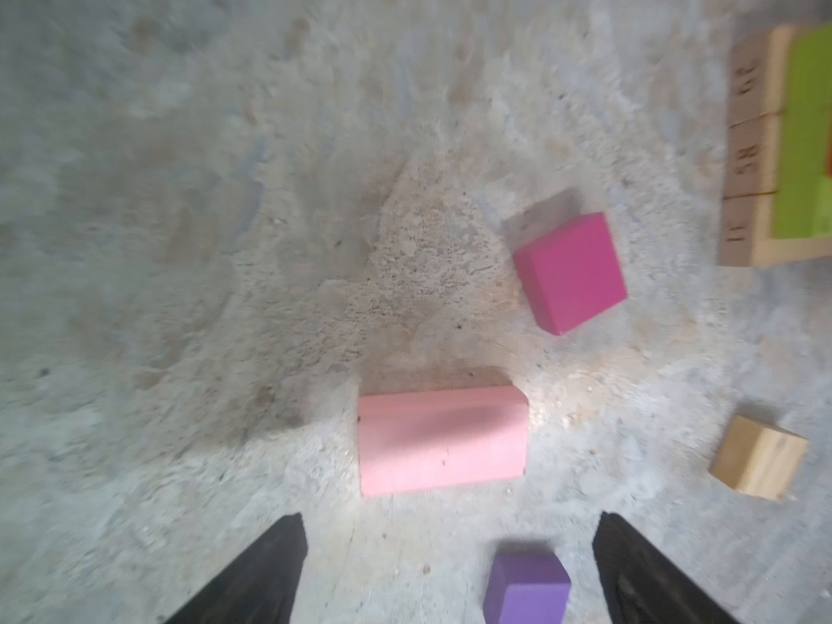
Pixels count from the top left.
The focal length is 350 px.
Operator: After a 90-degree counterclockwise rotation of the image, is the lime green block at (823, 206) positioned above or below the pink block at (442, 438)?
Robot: Above
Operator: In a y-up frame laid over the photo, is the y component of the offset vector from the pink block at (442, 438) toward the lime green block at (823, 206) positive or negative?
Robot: Positive
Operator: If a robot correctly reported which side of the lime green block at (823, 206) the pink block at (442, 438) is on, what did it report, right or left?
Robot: Left
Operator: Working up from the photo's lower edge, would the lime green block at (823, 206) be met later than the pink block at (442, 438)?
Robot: Yes
